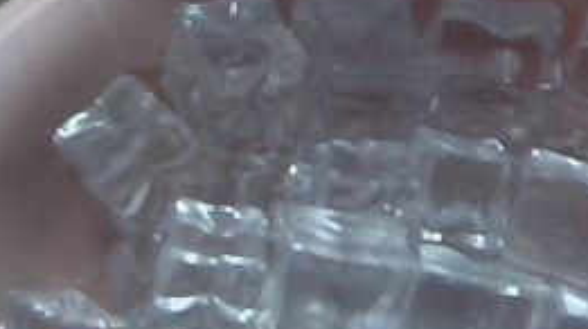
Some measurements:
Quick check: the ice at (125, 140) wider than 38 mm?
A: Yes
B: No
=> B
